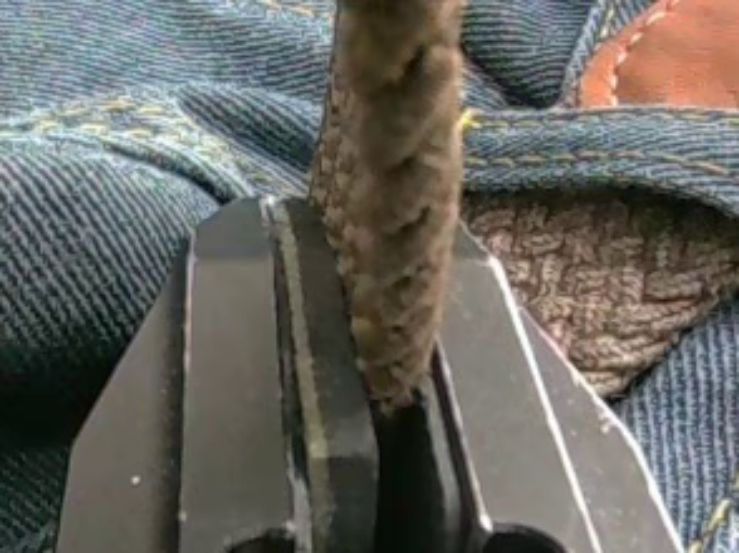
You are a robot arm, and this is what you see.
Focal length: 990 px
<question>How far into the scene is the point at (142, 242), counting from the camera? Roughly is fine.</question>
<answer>approximately 9 centimetres</answer>
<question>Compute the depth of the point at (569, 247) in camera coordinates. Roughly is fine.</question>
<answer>approximately 10 centimetres</answer>
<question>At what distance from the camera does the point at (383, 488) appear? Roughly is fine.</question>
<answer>approximately 7 centimetres</answer>
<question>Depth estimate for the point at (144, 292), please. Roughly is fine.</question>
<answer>approximately 9 centimetres</answer>
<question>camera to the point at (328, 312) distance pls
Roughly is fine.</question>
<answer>approximately 7 centimetres</answer>
